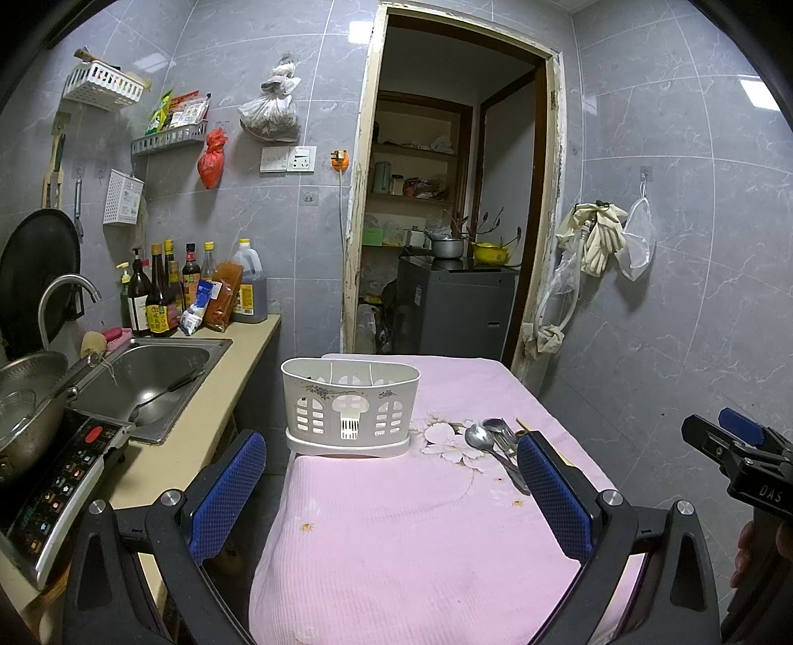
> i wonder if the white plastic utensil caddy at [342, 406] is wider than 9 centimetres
yes
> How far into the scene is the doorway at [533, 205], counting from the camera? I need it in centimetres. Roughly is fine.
approx. 104 centimetres
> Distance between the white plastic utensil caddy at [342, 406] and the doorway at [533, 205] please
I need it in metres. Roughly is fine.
approx. 1.11 metres
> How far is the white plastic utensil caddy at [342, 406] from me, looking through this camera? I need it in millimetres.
approx. 383 millimetres
